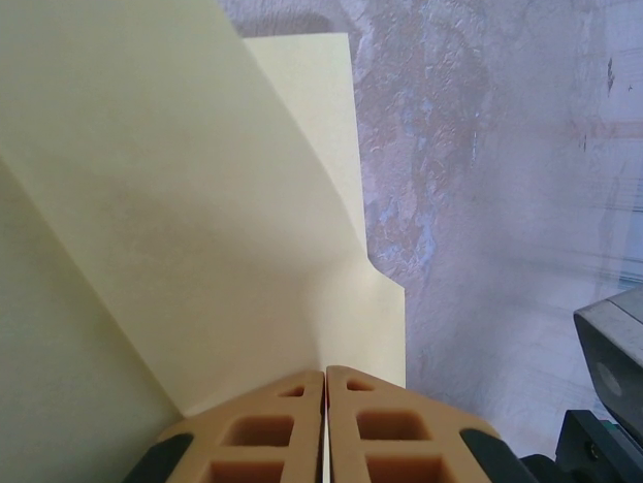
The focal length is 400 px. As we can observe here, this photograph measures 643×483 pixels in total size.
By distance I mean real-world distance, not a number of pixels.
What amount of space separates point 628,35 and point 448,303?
32.9 cm

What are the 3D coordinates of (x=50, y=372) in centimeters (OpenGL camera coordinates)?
(-3.7, -1.8, -5.5)

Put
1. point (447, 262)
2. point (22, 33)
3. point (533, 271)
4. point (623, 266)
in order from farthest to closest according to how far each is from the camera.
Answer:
point (623, 266), point (533, 271), point (447, 262), point (22, 33)

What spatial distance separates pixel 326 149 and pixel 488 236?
0.353 feet

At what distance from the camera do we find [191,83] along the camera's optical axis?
0.206 ft

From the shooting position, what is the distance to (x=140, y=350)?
0.210 ft

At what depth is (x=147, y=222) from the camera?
62 millimetres

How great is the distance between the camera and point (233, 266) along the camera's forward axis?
0.075 metres

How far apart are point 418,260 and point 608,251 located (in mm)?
423

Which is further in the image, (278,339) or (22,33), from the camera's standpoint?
(278,339)

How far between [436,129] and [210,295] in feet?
0.282

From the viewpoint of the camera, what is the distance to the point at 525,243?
0.208 meters

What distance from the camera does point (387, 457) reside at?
0.059 meters

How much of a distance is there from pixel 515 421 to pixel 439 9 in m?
0.243

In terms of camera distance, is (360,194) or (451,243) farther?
(451,243)

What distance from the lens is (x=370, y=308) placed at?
11.0 centimetres

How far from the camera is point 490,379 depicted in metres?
0.200

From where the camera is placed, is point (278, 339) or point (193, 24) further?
point (278, 339)

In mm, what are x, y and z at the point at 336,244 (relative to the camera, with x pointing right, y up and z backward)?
(4, -1, -95)

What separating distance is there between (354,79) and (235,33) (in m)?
0.033

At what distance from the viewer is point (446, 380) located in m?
0.159

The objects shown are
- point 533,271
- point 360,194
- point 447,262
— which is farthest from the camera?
point 533,271

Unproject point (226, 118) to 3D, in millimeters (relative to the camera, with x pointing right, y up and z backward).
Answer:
(-16, 21, -68)
